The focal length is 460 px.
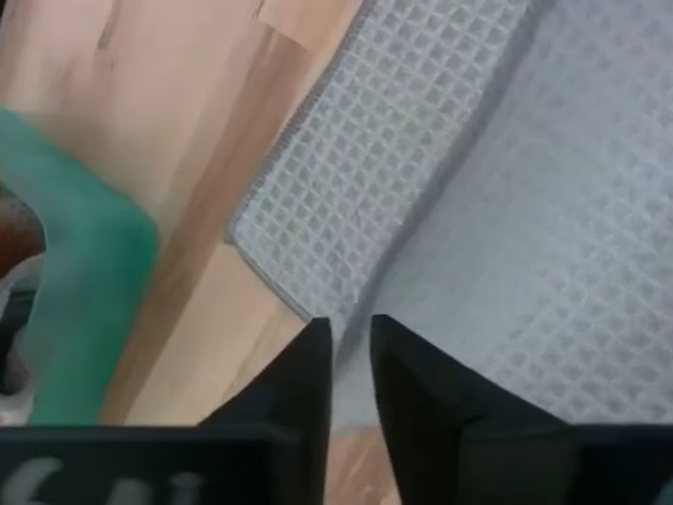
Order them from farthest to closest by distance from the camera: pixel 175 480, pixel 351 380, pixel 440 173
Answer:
pixel 351 380
pixel 440 173
pixel 175 480

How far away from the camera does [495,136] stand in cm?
16.5

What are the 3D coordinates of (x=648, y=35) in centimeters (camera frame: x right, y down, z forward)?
(9.5, -6.6, 14.5)

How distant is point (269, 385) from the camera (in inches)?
2.72

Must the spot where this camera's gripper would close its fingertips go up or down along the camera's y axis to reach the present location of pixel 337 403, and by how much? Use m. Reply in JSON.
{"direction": "down", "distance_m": 0.046}

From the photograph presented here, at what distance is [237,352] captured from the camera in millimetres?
220

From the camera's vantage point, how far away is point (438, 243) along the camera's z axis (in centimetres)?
17.6

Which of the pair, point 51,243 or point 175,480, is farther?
point 51,243

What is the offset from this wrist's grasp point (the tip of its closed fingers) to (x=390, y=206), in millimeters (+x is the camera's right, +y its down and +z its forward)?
(19, -38, 73)

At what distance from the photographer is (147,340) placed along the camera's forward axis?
24.6 centimetres

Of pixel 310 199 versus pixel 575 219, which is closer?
pixel 575 219

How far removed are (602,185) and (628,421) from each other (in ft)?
0.256

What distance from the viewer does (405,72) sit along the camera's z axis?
17.7 cm

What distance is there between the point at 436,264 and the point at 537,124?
0.196ft

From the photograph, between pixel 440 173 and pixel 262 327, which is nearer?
pixel 440 173

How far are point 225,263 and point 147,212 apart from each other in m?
0.057

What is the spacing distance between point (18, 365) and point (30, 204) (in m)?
0.066

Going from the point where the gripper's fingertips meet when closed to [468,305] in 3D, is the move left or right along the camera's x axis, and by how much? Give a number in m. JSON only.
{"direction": "right", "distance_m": 0.047}

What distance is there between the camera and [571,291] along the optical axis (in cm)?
15.9

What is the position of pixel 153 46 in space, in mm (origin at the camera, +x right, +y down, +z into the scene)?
(-95, -106, 228)

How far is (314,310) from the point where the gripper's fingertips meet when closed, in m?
0.092

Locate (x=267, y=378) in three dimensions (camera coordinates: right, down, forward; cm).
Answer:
(-1.1, 2.0, 7.2)

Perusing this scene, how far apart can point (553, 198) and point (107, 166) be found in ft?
0.739

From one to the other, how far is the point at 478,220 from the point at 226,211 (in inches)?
4.54

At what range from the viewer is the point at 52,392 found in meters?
0.214

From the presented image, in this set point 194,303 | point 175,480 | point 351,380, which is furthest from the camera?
point 194,303

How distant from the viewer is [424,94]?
6.87 inches
